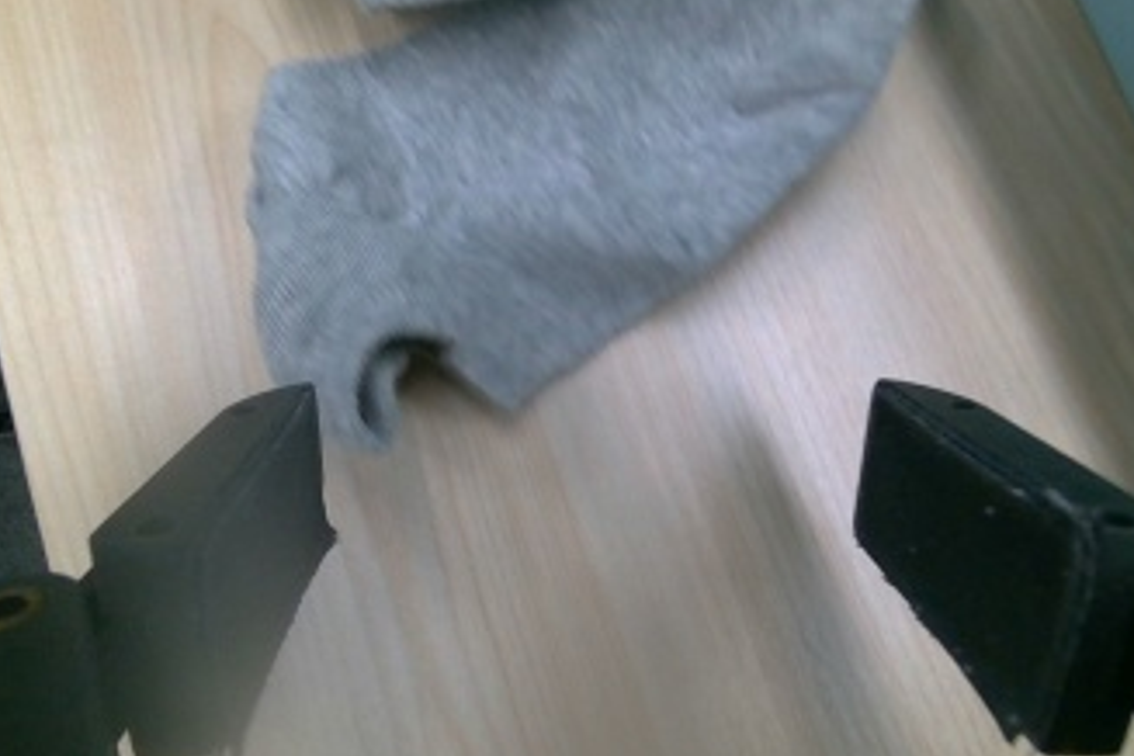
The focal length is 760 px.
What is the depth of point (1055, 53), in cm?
14.1
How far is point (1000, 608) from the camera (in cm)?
7.2
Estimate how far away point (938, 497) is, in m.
0.081
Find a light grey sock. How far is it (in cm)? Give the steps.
Pixel: (518, 164)
Edge pixels: (258, 285), (882, 74)
Apparent span = sqrt((882 - 258)**2 + (285 - 74)**2) = 659 px
True span ~ 12.5 cm
Depth = focal length * true span / apparent span = 760 * 12.5 / 659 = 14.4 cm
